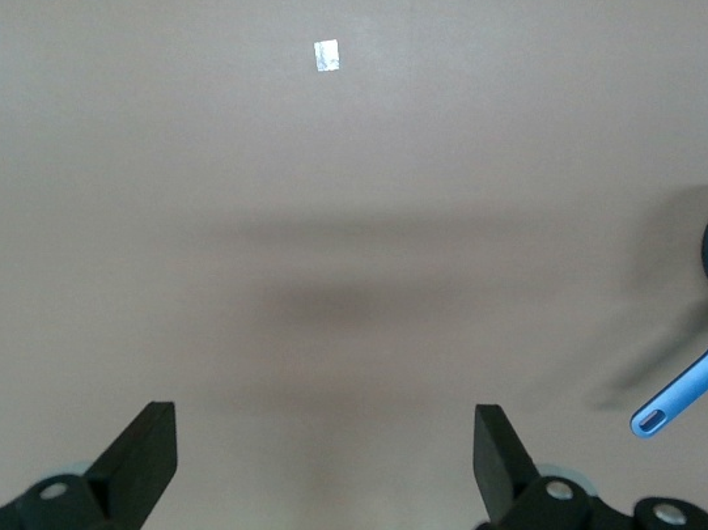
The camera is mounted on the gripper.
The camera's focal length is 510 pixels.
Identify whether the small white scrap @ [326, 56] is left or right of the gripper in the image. For the small white scrap @ [326, 56], it's left.
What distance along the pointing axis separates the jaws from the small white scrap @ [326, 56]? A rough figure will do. Around 40 cm forward.
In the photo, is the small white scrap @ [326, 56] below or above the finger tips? In the photo, the small white scrap @ [326, 56] is above the finger tips.
